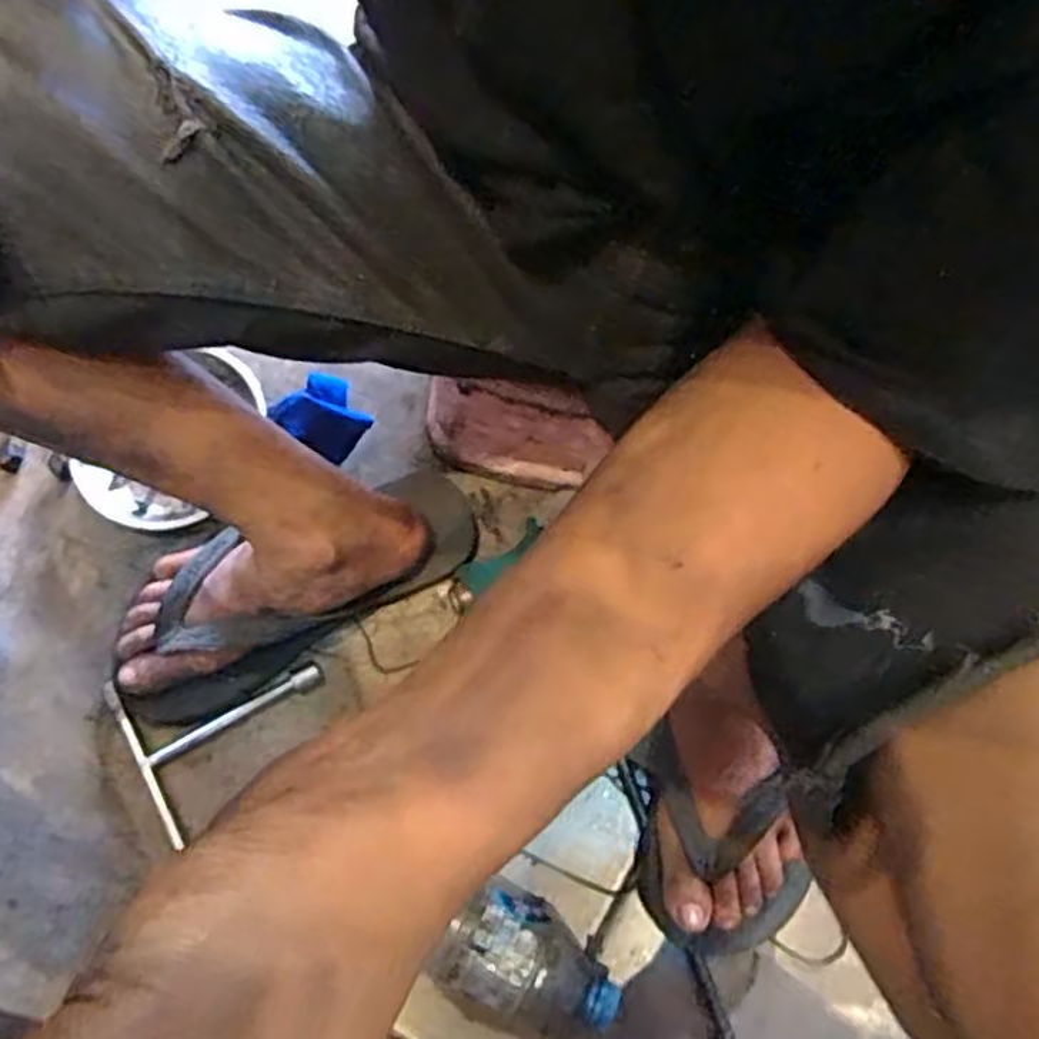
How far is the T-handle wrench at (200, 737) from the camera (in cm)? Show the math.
Opposite edges: (104, 683), (323, 683)
Actual span parallel to the image plane ≈ 15.9 cm
Apparent span = 323 - 104 = 219 px
Focal length ≈ 860 px
Distance = focal length * actual span / apparent span = 860 * 15.9 / 219 = 62.4 cm
